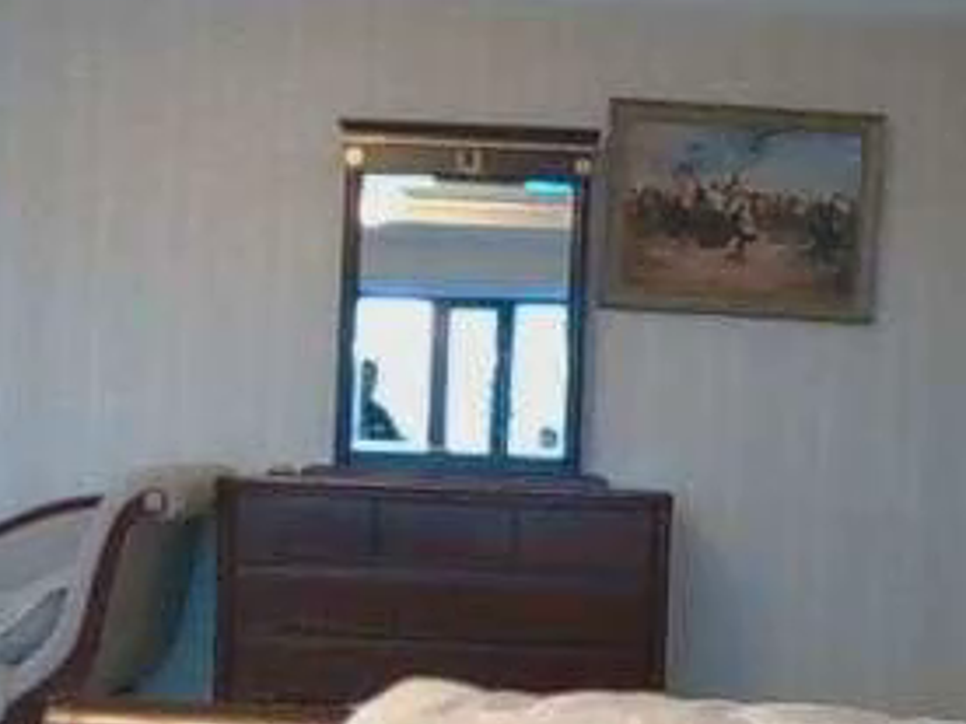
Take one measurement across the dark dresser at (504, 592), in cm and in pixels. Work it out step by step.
Real size ≈ 112.8 cm
Edge pixels: (220, 586), (668, 597)
Apparent size = √((668 - 220)² + (597 - 586)²) = 448 px
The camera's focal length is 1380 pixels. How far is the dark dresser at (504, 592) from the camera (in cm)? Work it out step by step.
Depth = focal length · real size / apparent size = 1380 · 112.8 / 448 = 347.5 cm
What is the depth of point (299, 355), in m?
3.930
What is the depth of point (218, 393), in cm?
392.2
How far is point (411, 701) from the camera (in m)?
1.850
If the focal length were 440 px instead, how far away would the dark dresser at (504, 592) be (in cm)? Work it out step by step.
Depth = focal length · real size / apparent size = 440 · 112.8 / 448 = 110.8 cm
